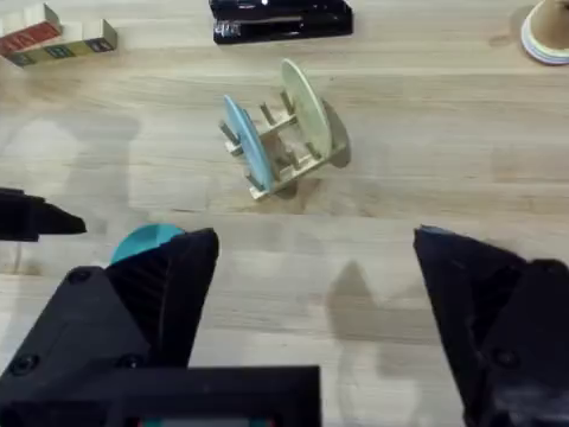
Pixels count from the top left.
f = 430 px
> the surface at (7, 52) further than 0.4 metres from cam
yes
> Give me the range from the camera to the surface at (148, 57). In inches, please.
23.9 inches
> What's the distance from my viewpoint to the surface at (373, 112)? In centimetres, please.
52.4 centimetres
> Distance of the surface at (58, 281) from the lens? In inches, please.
21.9 inches
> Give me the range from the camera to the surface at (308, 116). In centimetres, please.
46.3 centimetres
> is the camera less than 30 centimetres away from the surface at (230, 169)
no
